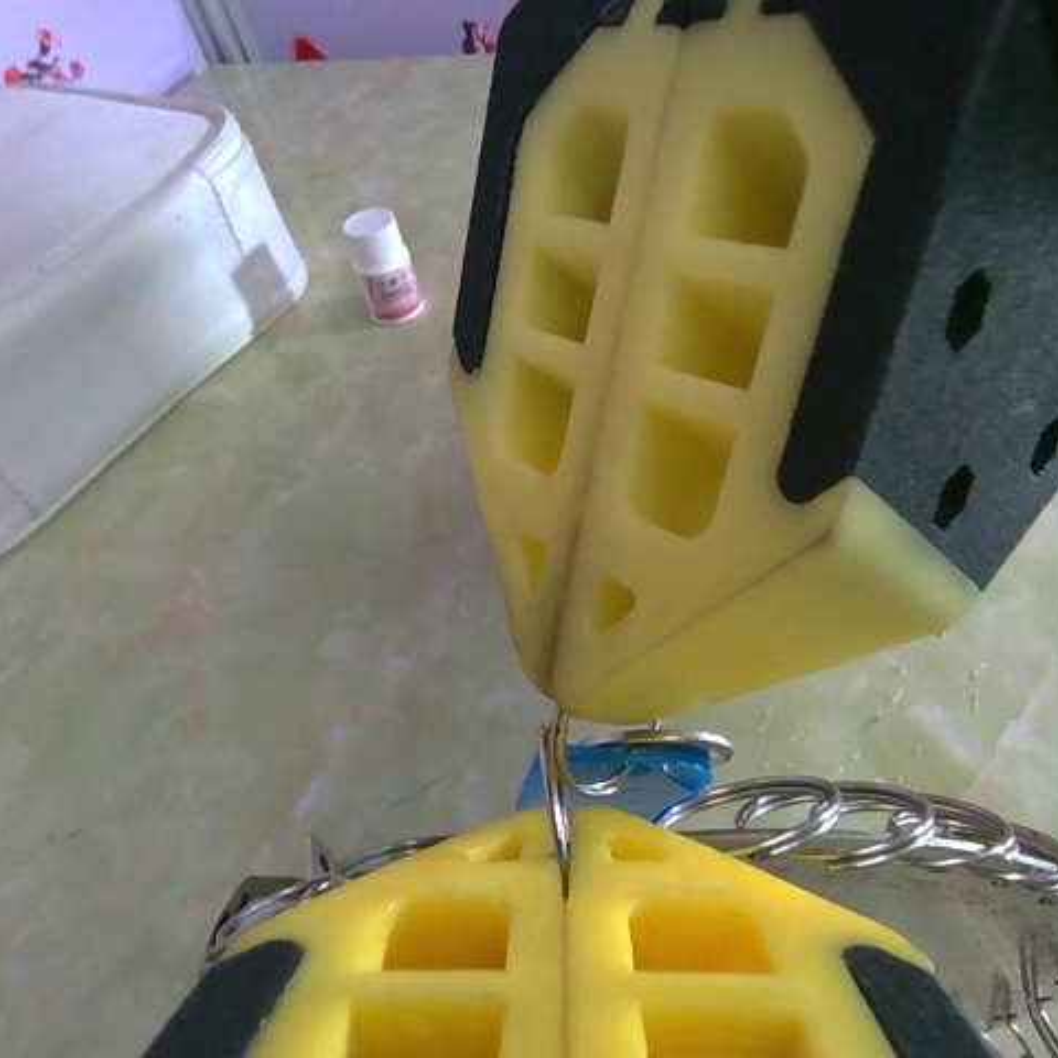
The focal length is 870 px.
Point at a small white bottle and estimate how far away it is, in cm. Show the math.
Pixel: (384, 265)
Edges: (363, 209), (403, 319)
Span in pixels = √((403 − 363)² + (319 − 209)²) = 117 px
Actual span ≈ 5.5 cm
Distance = focal length × actual span ÷ span in pixels = 870 × 5.5 ÷ 117 = 40.9 cm
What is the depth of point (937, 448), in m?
0.067
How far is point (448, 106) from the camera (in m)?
0.607
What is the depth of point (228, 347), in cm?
43.8
